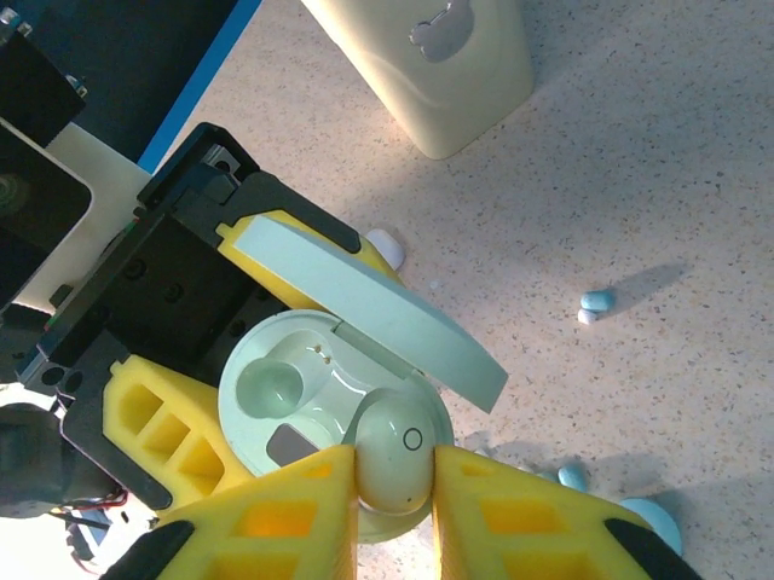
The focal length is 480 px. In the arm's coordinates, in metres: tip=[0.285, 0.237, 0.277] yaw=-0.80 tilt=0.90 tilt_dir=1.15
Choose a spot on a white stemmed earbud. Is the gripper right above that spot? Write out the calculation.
White stemmed earbud: at (396, 431)
Where the gripper would land: (395, 470)
Error right in the image ≈ 0.005 m
Error up in the image ≈ 0.006 m
Image right, in the arm's axes = (cos(yaw), sin(yaw)) = (cos(-0.80), sin(-0.80)) = (0.697, -0.717)
Image up, in the arm's axes = (-sin(yaw), cos(yaw)) = (0.717, 0.697)
Move = error right × image right + error up × image up = 0.005 × (0.697, -0.717) + 0.006 × (0.717, 0.697) = (0.008, 0.001) m
Target = tip + move = (0.285, 0.237) + (0.008, 0.001) = (0.293, 0.238) m
Length of the move = √(0.008² + 0.001²) = 0.008 m
Lined up (within 0.02 m)? 0.008 < 0.02, so yes
